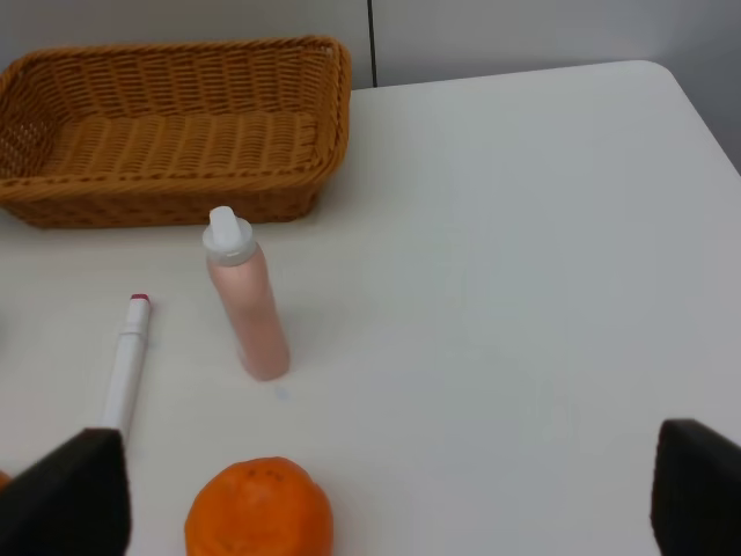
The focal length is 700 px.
Query: Distance from the jaw tips to the pink bottle at (246, 295) along the approach axis?
Result: ~0.244 m
Query: Distance from the jaw tips to the tangerine at (261, 510) along the approach axis?
Result: ~0.172 m
Query: Distance from the jaw tips to the marker at (125, 360) along the approach axis?
Result: ~0.303 m
